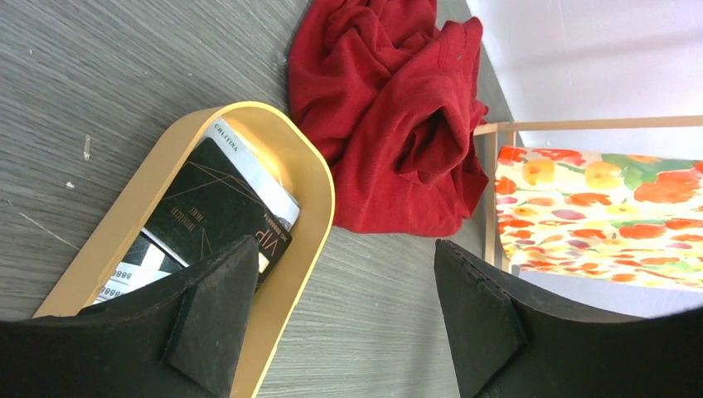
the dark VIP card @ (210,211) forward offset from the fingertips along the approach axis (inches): 1.3
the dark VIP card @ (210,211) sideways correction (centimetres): left: 7.0
